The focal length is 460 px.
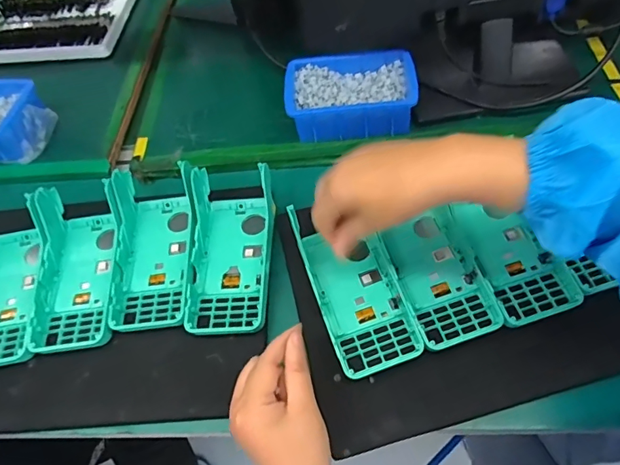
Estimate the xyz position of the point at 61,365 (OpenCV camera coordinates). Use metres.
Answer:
(-0.234, 0.126, 0.447)

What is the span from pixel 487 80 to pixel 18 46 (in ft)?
2.228

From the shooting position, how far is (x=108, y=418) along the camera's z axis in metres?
0.411

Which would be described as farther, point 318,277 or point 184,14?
point 184,14

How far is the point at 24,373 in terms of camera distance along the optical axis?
0.450 m

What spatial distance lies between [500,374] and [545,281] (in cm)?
9.6

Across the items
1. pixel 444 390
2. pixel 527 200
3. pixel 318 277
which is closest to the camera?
pixel 527 200

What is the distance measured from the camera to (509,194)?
0.310 meters

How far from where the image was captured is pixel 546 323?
402mm

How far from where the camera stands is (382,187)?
35.0cm

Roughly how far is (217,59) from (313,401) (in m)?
0.504

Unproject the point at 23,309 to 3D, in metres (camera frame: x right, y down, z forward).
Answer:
(-0.288, 0.078, 0.478)

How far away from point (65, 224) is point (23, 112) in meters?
0.175

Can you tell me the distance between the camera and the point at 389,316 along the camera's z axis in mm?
421

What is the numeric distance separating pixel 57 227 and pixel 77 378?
16.4cm

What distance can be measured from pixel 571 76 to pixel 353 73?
269 millimetres

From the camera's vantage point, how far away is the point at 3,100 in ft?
2.054

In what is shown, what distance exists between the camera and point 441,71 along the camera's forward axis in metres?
0.539

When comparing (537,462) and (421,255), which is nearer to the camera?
(421,255)

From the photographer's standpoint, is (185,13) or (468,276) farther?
(185,13)

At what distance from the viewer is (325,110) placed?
51.0 cm

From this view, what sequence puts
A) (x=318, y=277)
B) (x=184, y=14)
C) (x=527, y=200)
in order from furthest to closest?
1. (x=184, y=14)
2. (x=318, y=277)
3. (x=527, y=200)

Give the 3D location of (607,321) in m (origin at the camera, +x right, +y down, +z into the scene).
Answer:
(0.266, 0.079, 0.394)
